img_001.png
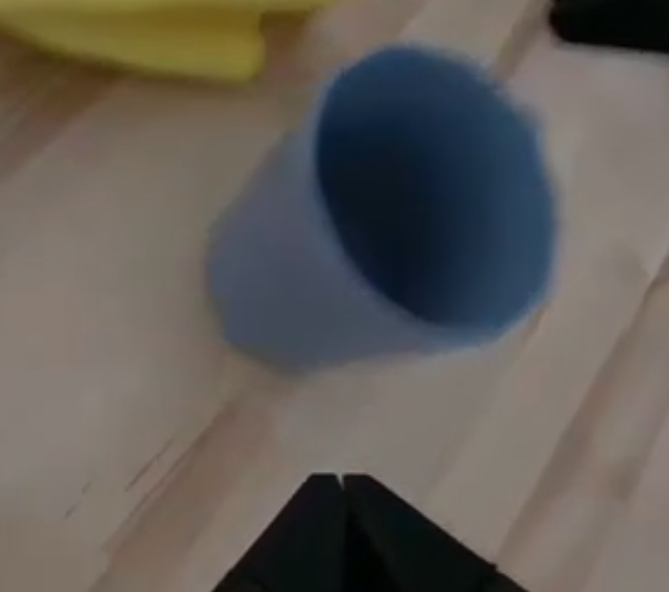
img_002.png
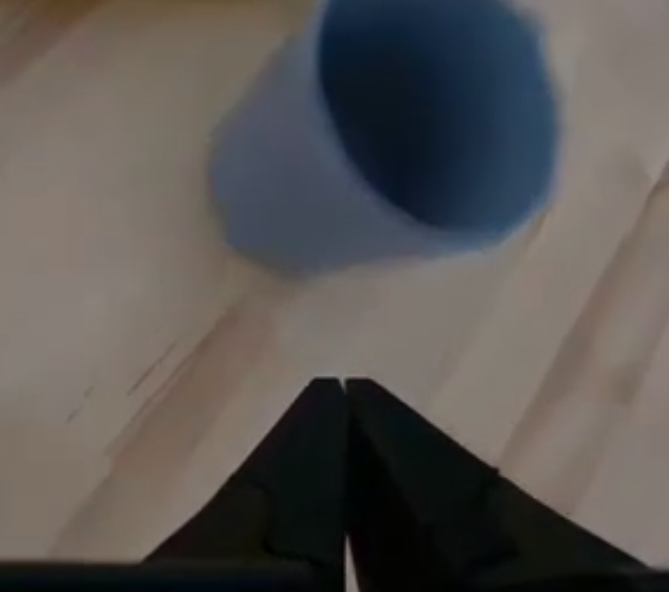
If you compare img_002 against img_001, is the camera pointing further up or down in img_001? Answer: up
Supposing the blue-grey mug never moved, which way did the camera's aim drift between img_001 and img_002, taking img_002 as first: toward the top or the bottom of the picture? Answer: the top
